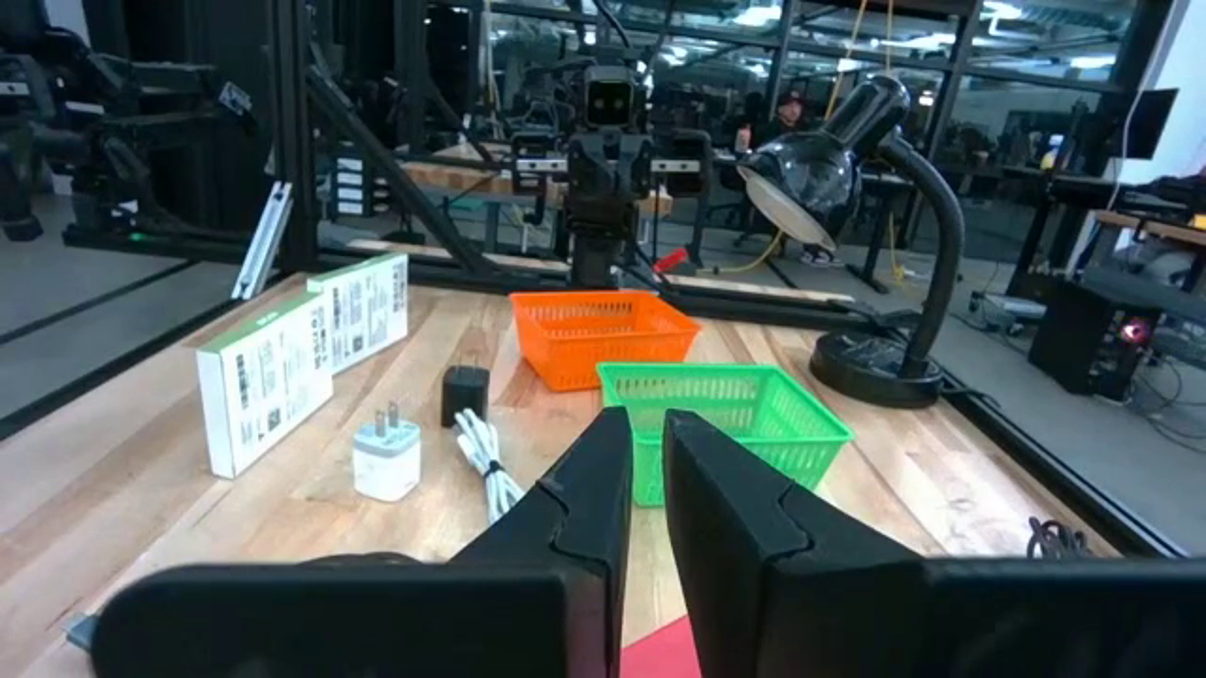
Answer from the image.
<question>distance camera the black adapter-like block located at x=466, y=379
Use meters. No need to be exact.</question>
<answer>0.46</answer>
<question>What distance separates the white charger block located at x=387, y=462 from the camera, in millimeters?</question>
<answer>362</answer>
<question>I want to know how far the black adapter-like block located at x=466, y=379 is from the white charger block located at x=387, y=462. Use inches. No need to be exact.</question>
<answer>4</answer>
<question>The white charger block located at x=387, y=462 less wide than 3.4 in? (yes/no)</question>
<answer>Yes</answer>
